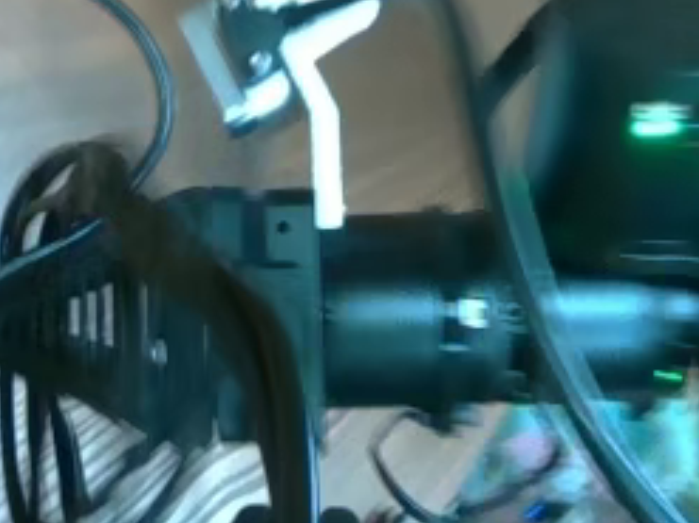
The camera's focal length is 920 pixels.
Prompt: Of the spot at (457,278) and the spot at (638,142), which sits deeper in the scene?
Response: the spot at (457,278)

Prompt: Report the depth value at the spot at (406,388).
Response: 249 mm

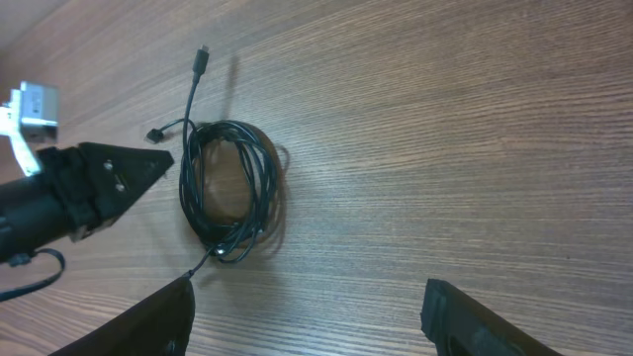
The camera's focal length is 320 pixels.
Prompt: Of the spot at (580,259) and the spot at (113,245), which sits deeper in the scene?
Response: the spot at (113,245)

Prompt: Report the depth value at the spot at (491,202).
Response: 216 mm

